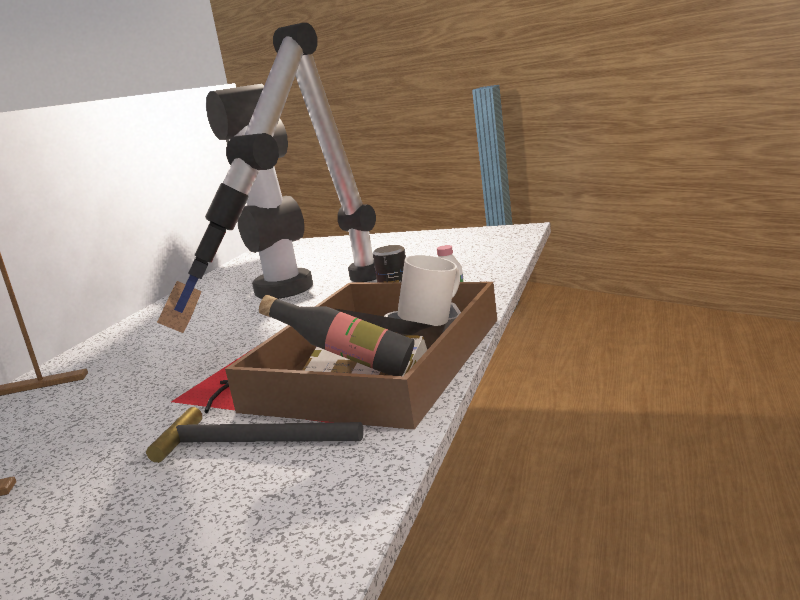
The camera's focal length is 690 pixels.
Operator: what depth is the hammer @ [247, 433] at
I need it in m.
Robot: 0.95 metres
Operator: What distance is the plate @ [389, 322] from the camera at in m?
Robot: 1.05 metres
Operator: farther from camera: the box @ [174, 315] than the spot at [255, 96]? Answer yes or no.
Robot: no
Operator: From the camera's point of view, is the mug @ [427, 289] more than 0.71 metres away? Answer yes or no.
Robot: yes
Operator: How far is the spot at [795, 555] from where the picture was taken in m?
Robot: 1.70 metres
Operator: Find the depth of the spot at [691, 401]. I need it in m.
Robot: 2.47 metres
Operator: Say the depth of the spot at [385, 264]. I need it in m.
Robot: 1.37 metres
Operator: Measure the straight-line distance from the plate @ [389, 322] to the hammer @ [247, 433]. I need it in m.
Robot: 0.27 metres
